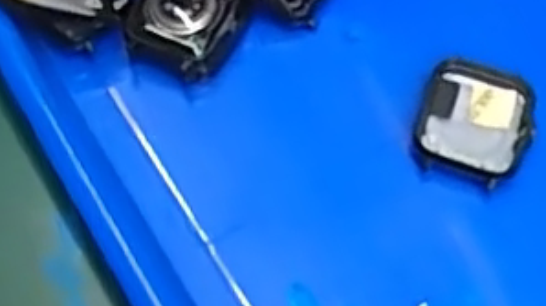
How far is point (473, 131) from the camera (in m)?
0.362
